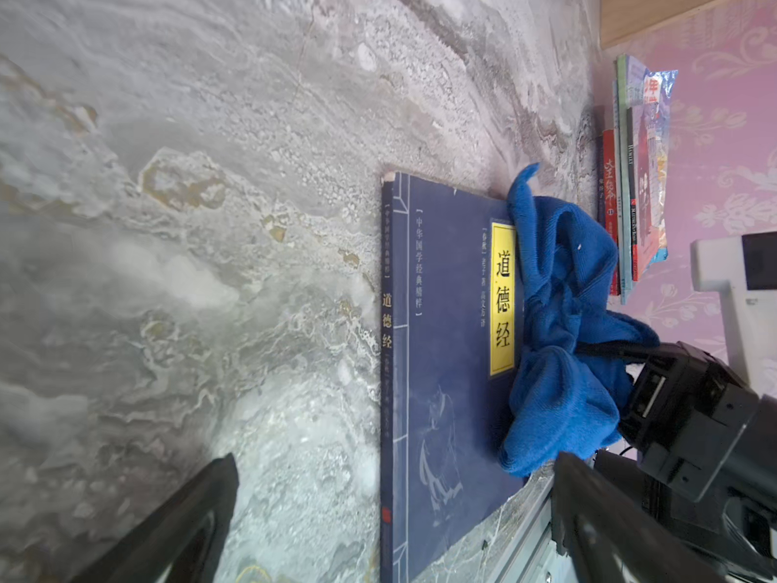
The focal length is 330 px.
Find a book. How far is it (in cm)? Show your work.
Location: (453, 286)
Edges: (450, 545), (451, 187)
Apparent size = √((451 - 450)² + (545 - 187)²) = 358 px
Real size ≈ 18.9 cm
Depth = focal length · real size / apparent size = 330 · 18.9 / 358 = 17.4 cm
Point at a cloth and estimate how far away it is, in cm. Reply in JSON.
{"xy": [570, 392], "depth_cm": 18.8}
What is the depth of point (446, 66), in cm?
18.7
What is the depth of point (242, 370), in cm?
10.8
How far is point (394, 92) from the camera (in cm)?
15.7
